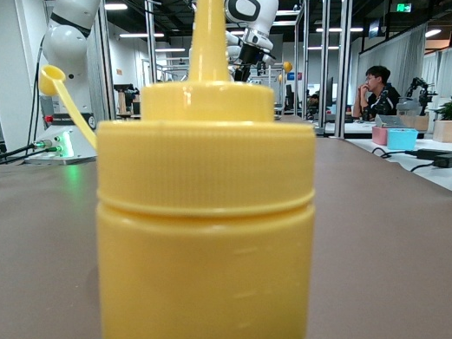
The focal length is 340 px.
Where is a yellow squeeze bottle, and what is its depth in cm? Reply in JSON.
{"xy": [206, 185], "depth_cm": 7.1}
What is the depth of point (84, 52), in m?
1.04
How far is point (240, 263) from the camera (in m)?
0.07
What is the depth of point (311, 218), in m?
0.09
